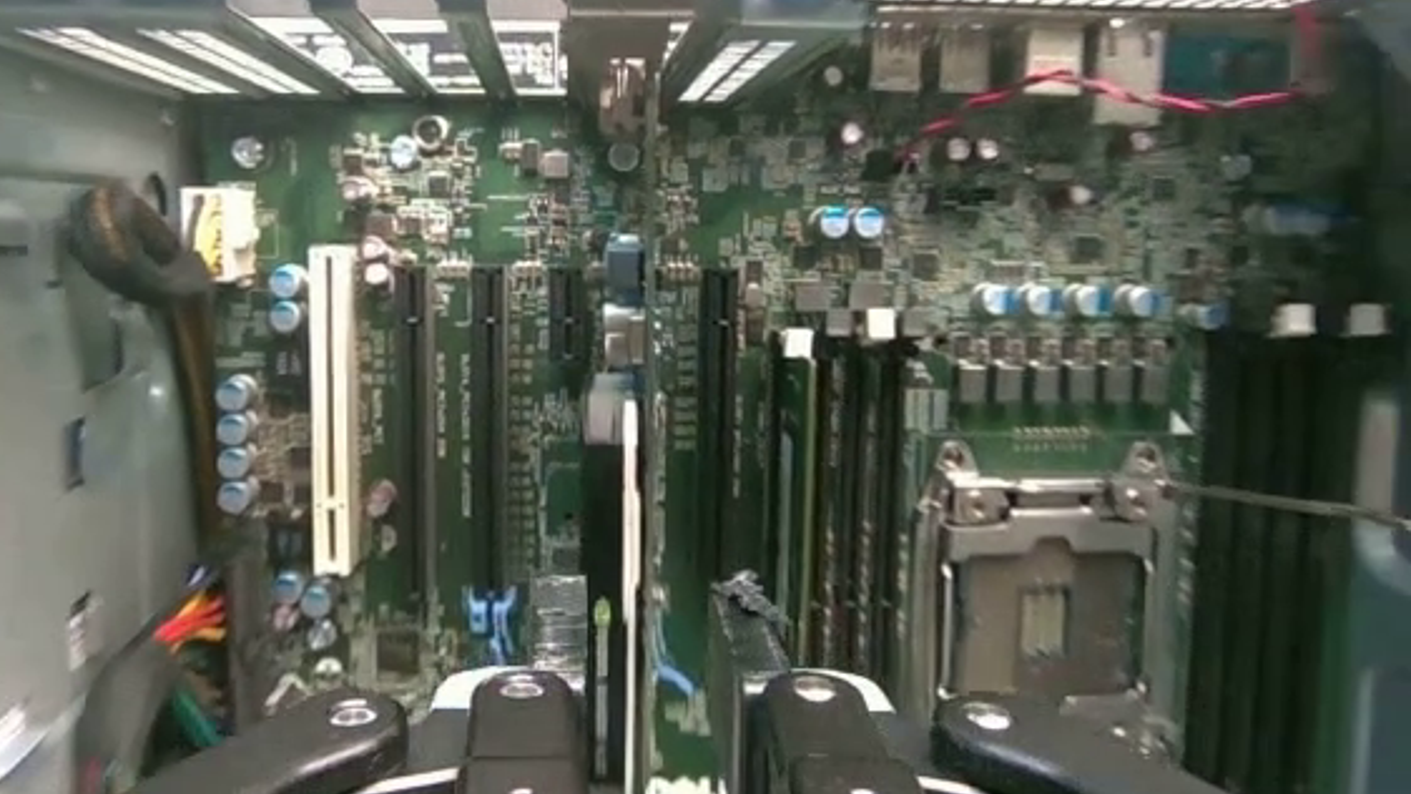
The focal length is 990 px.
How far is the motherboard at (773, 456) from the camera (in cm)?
27.4
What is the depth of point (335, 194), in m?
0.264
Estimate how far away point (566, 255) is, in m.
0.268
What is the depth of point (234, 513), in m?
0.262
